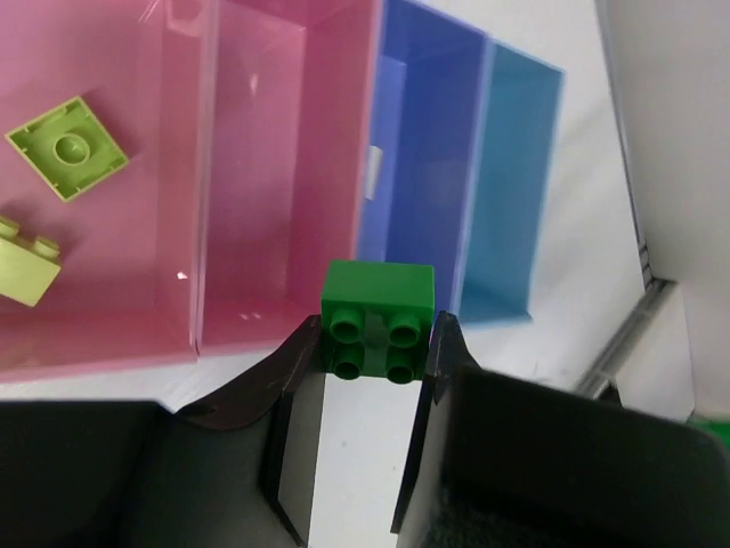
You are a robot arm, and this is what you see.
**Question:** What's the camera's distance to the surface at <266, 111>? Reply in plain English.
**Answer:** Roughly 0.251 metres from the viewpoint.

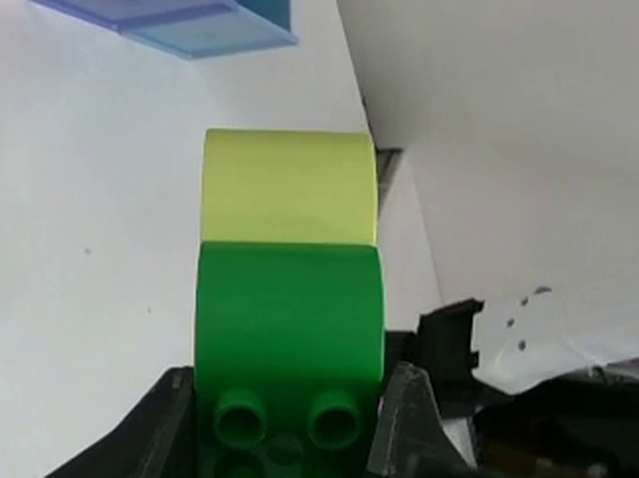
**Question:** What's the camera's distance to the surface at <161, 210>? Reply in plain English.
**Answer:** Roughly 0.457 metres from the viewpoint.

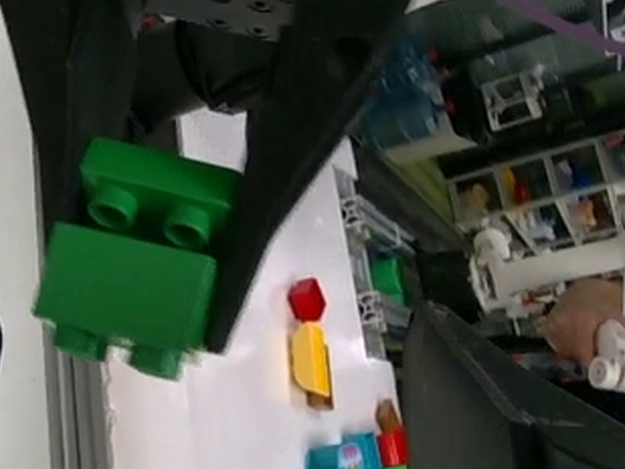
**Question:** What's the camera's distance to the surface at <541, 225>? Reply in plain English.
**Answer:** Roughly 5.647 metres from the viewpoint.

